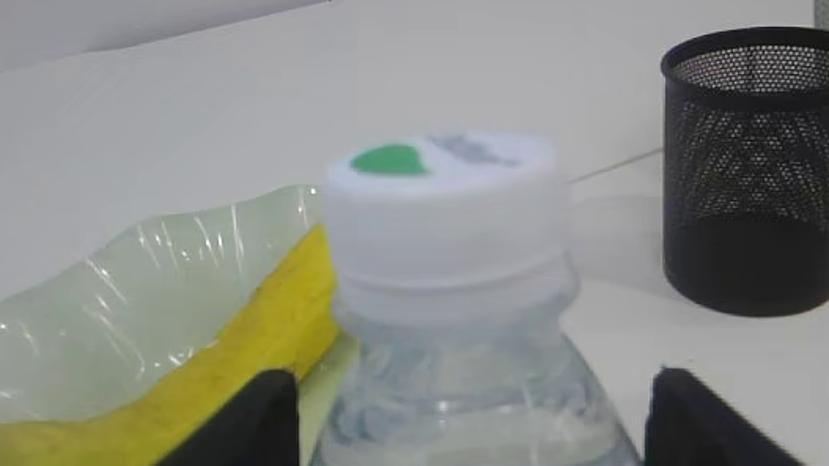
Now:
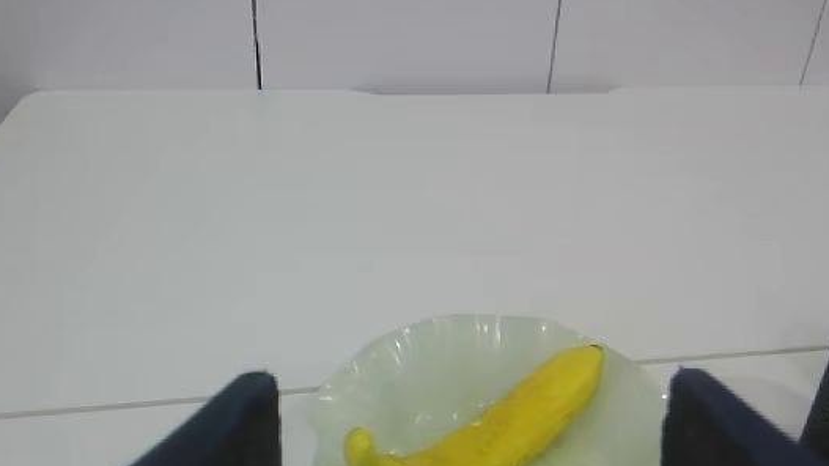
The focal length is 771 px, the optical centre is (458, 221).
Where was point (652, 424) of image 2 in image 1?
[456, 267]
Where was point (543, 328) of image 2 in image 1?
[297, 200]
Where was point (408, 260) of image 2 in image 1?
[153, 199]
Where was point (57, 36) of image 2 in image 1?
out of view
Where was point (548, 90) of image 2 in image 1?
out of view
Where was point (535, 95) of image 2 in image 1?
[313, 6]
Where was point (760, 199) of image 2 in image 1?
[577, 32]
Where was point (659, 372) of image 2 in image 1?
[484, 225]
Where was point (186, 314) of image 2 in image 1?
out of view
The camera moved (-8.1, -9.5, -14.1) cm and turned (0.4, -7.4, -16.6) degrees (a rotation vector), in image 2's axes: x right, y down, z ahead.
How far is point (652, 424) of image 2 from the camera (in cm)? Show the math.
In image 1: (456, 267)
Lens distortion: small
Corrected for the turn = (456, 267) rotated by (-0.4, 7.4, 16.6) degrees = (541, 285)
Parallax in y = 285 − 424 = -139 px
Pixels from centre = 285 − 221 = 64 px
Depth = (focal length × move down − pixels from centre × move ahead) ÷ parallax = (771 × (-9.5) − 64 × (-14.1)) ÷ (-139) = (-7324.5 − (-902.4)) ÷ (-139) = -6422.1 ÷ (-139) = 46.2 cm
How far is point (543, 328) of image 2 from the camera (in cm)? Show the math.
In image 1: (297, 200)
Lens distortion: small
Corrected for the turn = (297, 200) rotated by (-0.4, 7.4, 16.6) degrees = (409, 176)
Parallax in y = 176 − 328 = -152 px
Pixels from centre = 176 − 221 = -45 px
Depth = (focal length × move down − pixels from centre × move ahead) ÷ parallax = (771 × (-9.5) − (-45) × (-14.1)) ÷ (-152) = (-7324.5 − 634.5) ÷ (-152) = -7959 ÷ (-152) = 52.4 cm
